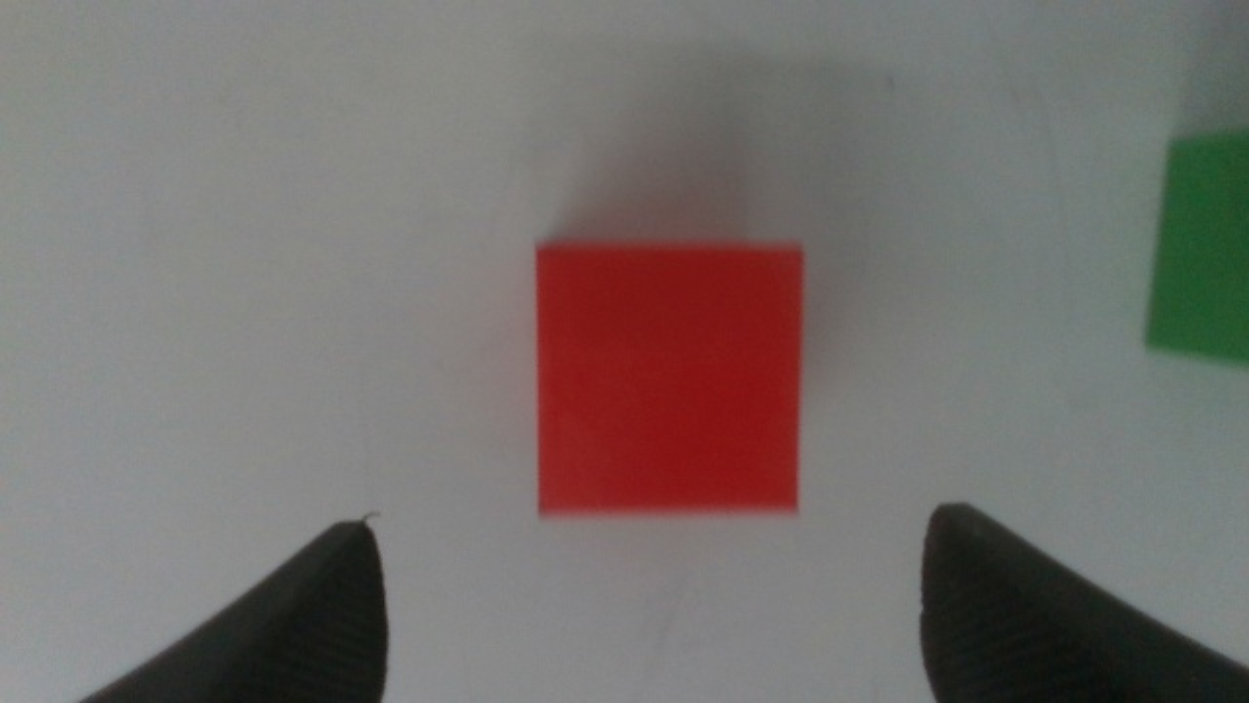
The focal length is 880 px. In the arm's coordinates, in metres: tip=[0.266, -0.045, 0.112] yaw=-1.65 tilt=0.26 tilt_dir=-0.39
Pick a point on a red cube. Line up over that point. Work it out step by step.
Red cube: pixel (670, 377)
Going straight down, the gripper lands at: (633, 477)
Gap right in the image ≈ 0.008 m
Gap up in the image ≈ 0.019 m
Image right, in the arm's axes = (cos(yaw), sin(yaw)) = (cos(-1.65), sin(-1.65)) = (-0.079, -0.997)
Image up, in the arm's axes = (-sin(yaw), cos(yaw)) = (0.997, -0.079)
Move = gap right * image right + gap up * image up = 0.008 * (-0.079, -0.997) + 0.019 * (0.997, -0.079) = (0.018, -0.009) m
Goal = tip + move = (0.266, -0.045) + (0.018, -0.009) = (0.284, -0.054) m
Distance to move = sqrt(0.018^2 + (-0.009)^2) = 0.02012 m
Lined up already (within 0.02 m)? 0.02012 >= 0.02, so no
